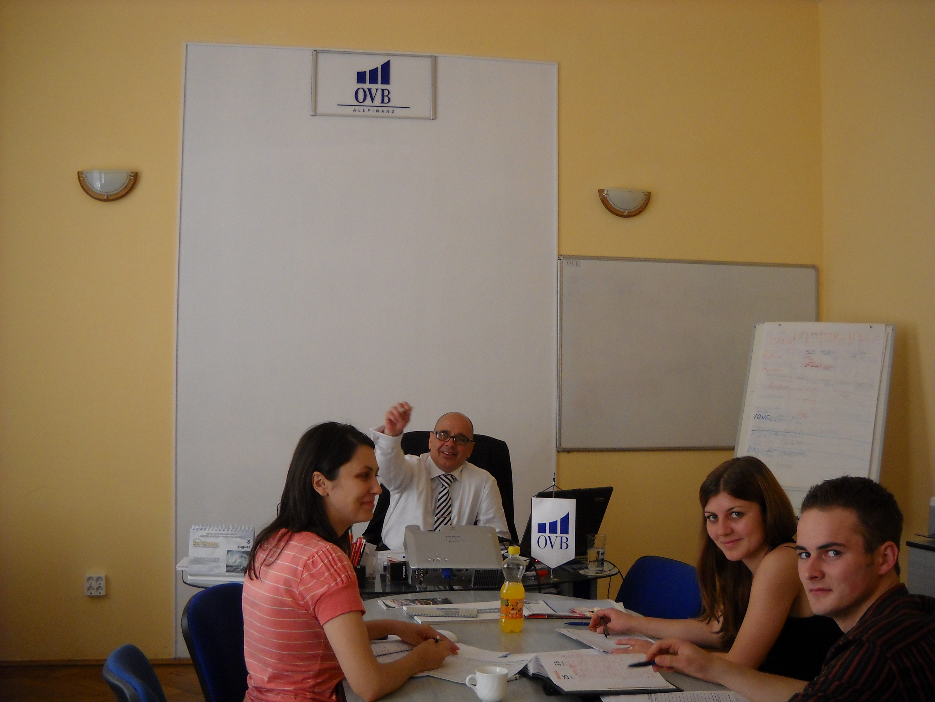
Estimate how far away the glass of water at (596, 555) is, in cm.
375.0
